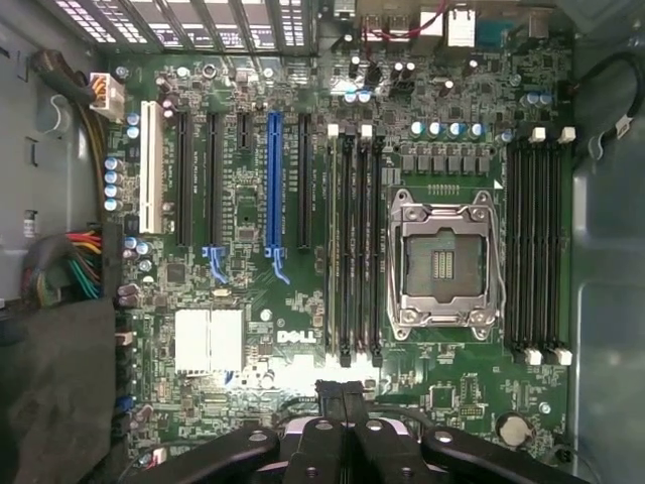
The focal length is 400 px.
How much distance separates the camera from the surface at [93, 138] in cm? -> 26.1 centimeters
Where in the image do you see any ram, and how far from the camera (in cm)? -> [333, 252], 27.3 centimeters
